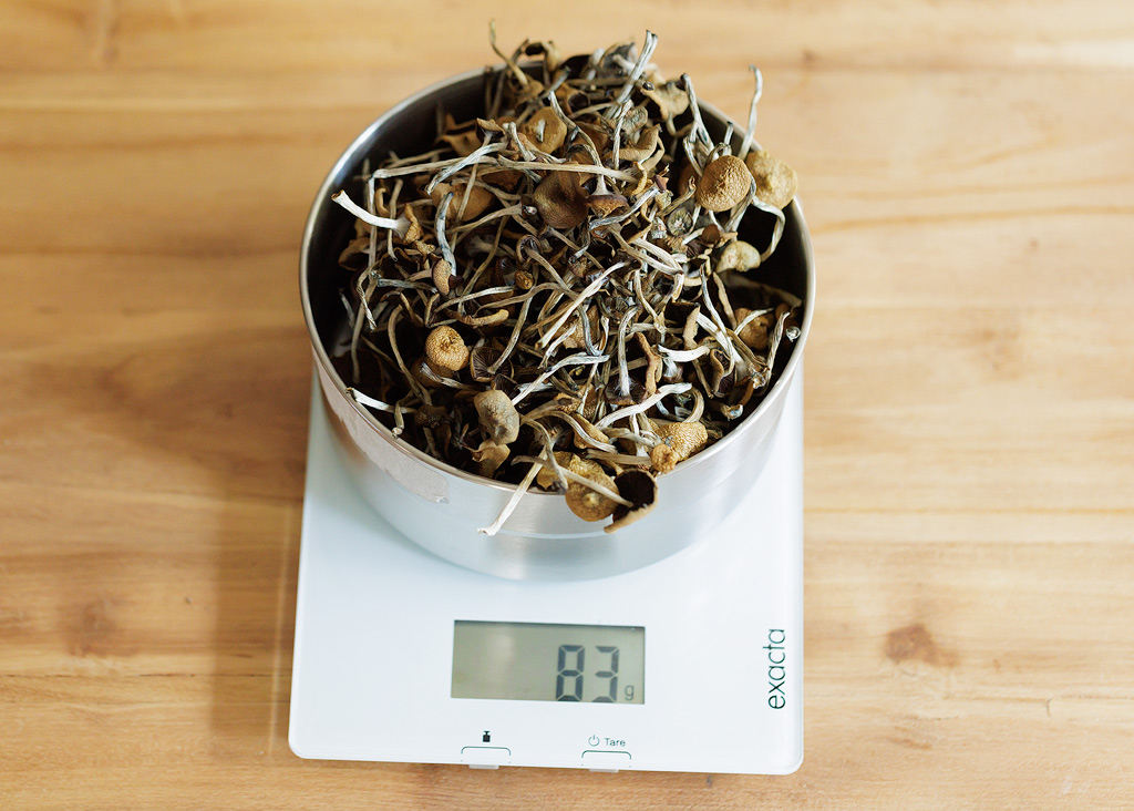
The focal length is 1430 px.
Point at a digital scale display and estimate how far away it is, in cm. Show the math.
Position in the image: (549, 663)
Edge pixels: (454, 658), (645, 667)
Size in the image = √((645 - 454)² + (667 - 658)²) = 191 px
True size ≈ 5.9 cm
Distance from the camera = focal length × true size / size in the image = 1430 × 5.9 / 191 = 44.2 cm
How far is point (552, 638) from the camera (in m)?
0.44
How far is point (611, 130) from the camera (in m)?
0.38
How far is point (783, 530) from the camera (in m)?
0.45
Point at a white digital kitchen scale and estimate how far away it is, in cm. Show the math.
Position in the image: (552, 640)
Edge pixels: (297, 646), (801, 640)
Size in the image = √((801 - 297)² + (646 - 640)²) = 504 px
True size ≈ 15.5 cm
Distance from the camera = focal length × true size / size in the image = 1430 × 15.5 / 504 = 44.0 cm
